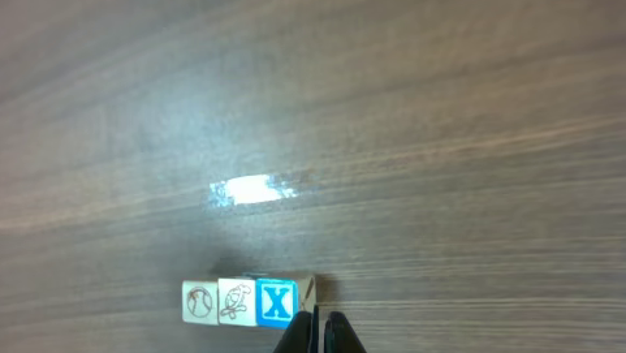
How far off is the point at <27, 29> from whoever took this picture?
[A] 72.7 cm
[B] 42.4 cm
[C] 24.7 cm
B
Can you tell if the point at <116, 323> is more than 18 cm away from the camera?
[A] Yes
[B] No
A
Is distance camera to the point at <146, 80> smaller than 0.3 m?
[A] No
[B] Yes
A
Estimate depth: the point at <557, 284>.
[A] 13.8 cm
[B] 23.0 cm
B
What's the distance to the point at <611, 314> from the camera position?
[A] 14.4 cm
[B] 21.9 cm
B
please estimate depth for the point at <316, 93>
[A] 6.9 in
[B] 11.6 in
B
